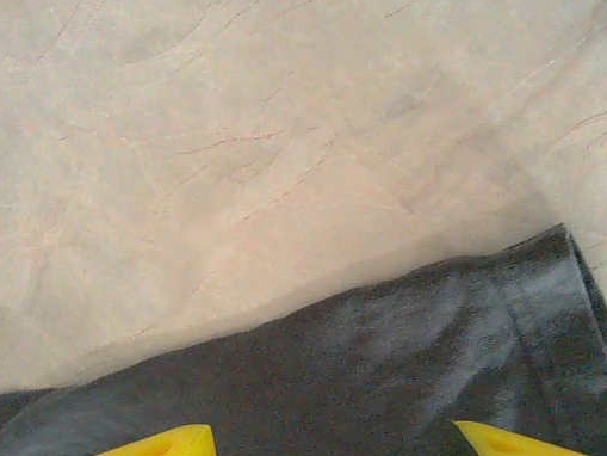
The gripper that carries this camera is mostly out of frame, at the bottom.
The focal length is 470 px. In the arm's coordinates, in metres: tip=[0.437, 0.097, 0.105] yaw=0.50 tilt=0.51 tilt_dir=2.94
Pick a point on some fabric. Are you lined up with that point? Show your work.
Fabric: at (329, 401)
Spot straight below the gripper: (421, 334)
Gap right in the picture ≈ -0.039 m
Gap up in the picture ≈ -0.033 m
Picture right, in the arm's axes = (cos(yaw), sin(yaw)) = (cos(0.50), sin(0.50)) = (0.878, 0.479)
Picture up, in the arm's axes = (-sin(yaw), cos(yaw)) = (-0.479, 0.878)
Move = gap right × picture right + gap up × picture up = -0.039 × (0.878, 0.479) + (-0.033) × (-0.479, 0.878) = (-0.018, -0.048) m
New position = tip + move = (0.437, 0.097) + (-0.018, -0.048) = (0.419, 0.049) m
Distance to move = √((-0.018)² + (-0.048)²) = 0.051 m
Lined up (within 0.02 m)? 0.051 ≥ 0.02, so no
